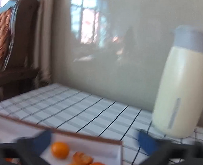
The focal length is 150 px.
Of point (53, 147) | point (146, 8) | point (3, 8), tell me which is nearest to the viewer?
point (53, 147)

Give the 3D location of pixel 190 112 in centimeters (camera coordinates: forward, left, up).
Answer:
(30.0, -21.0, -6.7)

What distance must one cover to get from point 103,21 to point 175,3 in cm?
26.5

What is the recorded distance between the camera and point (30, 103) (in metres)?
0.422

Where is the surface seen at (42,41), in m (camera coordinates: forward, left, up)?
(0.610, 0.259, 0.186)

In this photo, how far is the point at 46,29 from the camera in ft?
1.956

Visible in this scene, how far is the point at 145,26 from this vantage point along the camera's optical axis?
1.478 feet

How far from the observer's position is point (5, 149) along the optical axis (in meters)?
0.067

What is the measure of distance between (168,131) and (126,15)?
1.278 ft

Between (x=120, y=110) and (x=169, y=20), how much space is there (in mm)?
329

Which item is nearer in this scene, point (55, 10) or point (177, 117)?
point (177, 117)

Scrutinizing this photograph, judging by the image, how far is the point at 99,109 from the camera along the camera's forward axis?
0.441 m

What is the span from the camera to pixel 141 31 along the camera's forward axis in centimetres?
46.0

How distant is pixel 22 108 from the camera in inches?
15.37

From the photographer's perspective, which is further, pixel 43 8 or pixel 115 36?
pixel 43 8

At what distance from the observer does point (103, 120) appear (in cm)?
38.5

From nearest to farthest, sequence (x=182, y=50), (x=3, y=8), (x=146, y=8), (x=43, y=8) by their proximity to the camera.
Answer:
(x=182, y=50)
(x=146, y=8)
(x=43, y=8)
(x=3, y=8)

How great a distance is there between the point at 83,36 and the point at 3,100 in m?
0.412

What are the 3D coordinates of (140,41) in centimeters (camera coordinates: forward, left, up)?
(46.9, -12.9, 13.6)

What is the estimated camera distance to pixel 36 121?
34.1 centimetres

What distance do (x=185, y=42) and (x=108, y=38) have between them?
11.50 inches

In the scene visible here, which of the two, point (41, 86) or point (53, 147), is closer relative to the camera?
point (53, 147)

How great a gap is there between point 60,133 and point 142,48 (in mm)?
367
